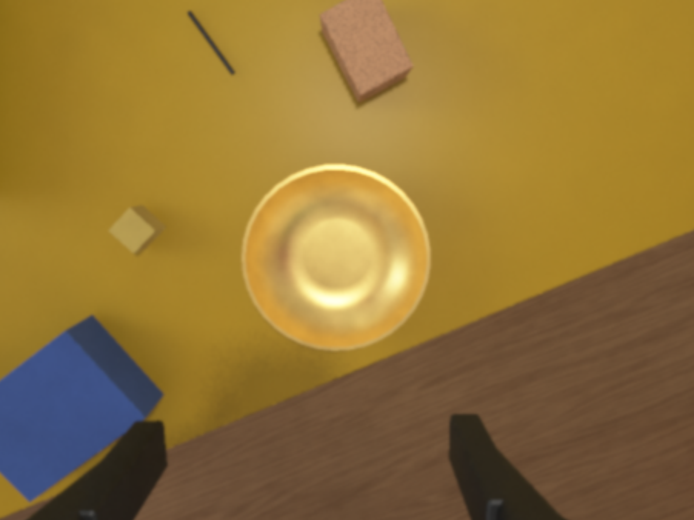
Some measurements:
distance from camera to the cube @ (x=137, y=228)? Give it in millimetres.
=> ~416 millimetres
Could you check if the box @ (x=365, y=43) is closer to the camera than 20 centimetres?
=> no
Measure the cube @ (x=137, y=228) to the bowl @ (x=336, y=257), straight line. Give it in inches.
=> ~6.6 inches
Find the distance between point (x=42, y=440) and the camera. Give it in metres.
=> ~0.429 metres
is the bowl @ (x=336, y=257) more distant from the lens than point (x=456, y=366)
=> no
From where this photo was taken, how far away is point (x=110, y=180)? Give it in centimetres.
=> ~43.6 centimetres
